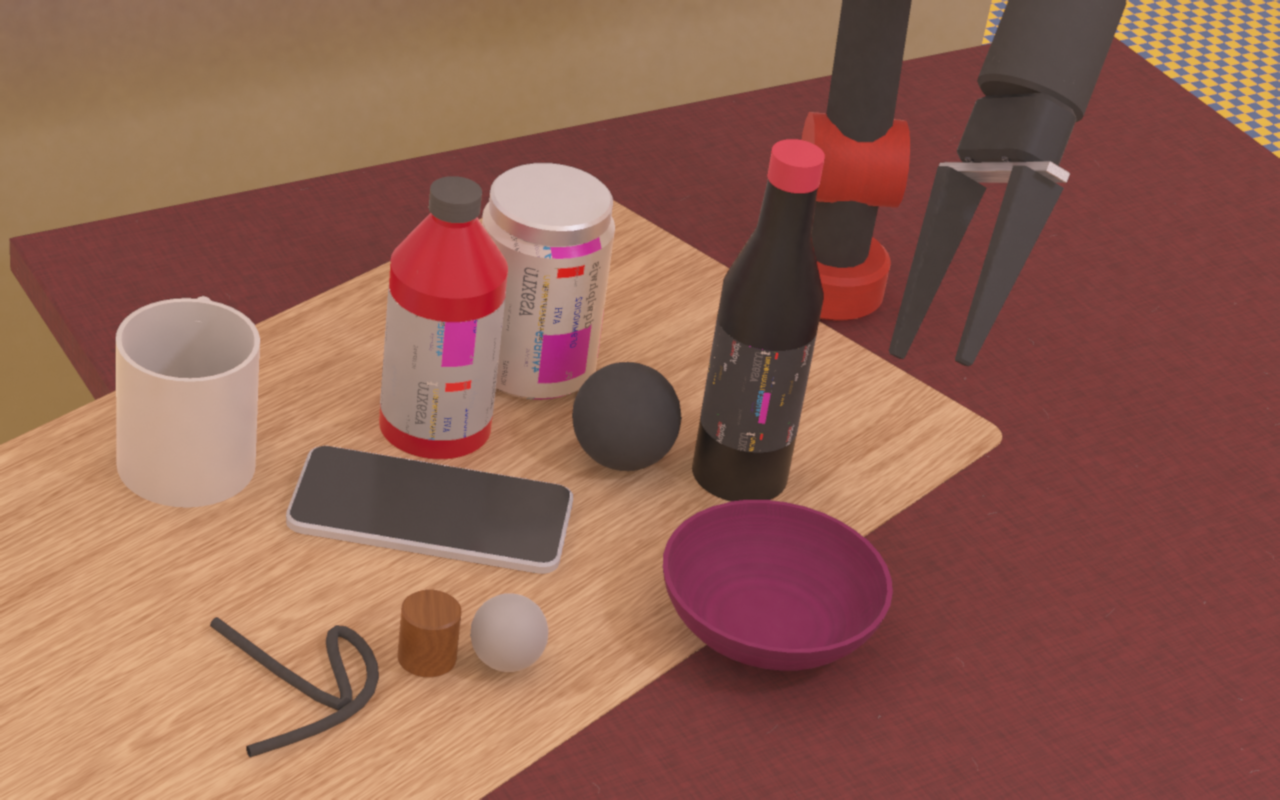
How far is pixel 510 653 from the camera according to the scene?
1.34 m

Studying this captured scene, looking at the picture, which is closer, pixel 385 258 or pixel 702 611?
pixel 702 611

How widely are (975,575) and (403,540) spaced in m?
0.34

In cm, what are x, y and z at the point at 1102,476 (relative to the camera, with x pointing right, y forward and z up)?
(29.4, 158.2, -4.9)

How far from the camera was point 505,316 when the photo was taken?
153.5 cm

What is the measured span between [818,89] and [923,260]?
0.56 meters

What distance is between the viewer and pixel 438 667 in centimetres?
135.5

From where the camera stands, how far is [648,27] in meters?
2.03

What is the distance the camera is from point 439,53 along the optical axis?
1.93 m

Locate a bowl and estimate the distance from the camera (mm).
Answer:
[776, 583], 1451 mm

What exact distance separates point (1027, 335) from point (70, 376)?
741 millimetres

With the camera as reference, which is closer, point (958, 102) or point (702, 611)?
point (702, 611)

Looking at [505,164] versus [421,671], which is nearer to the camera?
[421,671]

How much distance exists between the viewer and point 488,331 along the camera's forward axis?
1471mm

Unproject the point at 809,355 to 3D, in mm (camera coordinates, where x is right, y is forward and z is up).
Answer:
(100, 1466, 26)

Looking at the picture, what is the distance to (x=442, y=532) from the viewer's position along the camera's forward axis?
144.6 centimetres

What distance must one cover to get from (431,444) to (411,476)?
0.03 m

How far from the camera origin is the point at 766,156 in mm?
1851
